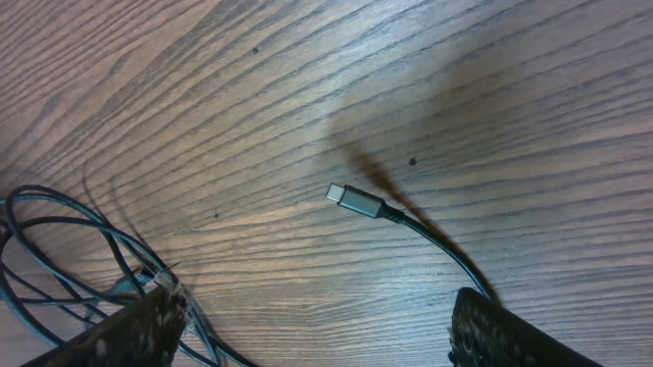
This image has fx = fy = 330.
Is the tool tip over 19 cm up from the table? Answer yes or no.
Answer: No.
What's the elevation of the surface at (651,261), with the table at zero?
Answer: About 0.0 cm.
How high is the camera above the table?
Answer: About 17.1 cm.
